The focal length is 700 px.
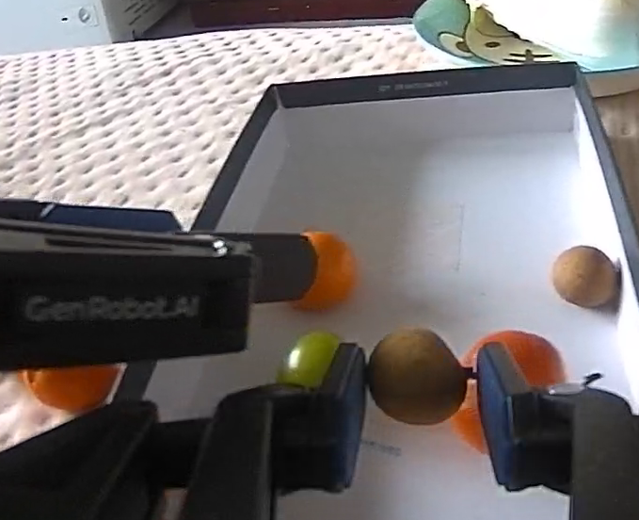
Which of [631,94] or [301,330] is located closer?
[301,330]

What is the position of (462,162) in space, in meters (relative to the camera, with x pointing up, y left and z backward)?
(0.050, -0.073, -0.352)

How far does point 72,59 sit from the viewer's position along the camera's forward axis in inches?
23.63

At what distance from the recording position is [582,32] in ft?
1.23

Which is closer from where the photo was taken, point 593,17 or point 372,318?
point 372,318

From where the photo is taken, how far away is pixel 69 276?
0.11 metres

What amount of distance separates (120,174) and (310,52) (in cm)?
17.7

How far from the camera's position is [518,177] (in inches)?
13.15

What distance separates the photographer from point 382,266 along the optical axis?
0.30m

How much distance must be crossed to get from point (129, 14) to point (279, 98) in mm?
1697

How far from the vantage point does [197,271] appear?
129 mm

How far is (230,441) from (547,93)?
1.042 ft

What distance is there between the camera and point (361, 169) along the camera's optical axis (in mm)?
364

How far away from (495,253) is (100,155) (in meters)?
0.27

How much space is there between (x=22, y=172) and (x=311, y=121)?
0.692 ft

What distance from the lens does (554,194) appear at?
0.32m

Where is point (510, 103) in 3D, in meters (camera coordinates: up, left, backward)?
(0.083, -0.101, -0.356)

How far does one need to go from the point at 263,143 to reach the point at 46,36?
5.848ft

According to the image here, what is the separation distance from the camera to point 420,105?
36.6cm

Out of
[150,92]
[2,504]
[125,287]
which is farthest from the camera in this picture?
[150,92]

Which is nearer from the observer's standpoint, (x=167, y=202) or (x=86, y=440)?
(x=86, y=440)

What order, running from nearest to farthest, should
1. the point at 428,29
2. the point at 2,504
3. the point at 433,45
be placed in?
1. the point at 2,504
2. the point at 433,45
3. the point at 428,29

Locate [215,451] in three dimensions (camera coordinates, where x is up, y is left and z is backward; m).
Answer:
(-0.023, 0.013, -0.081)
